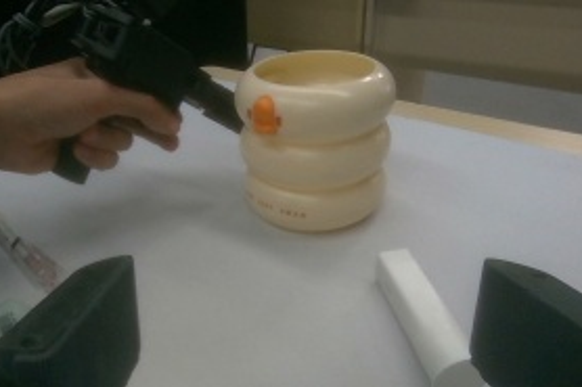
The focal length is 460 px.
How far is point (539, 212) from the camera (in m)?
0.318
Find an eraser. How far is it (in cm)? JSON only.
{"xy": [440, 344], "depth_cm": 20.2}
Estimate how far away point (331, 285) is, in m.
0.272
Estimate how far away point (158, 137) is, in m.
0.321
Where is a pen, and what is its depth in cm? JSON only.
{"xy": [40, 268], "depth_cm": 30.0}
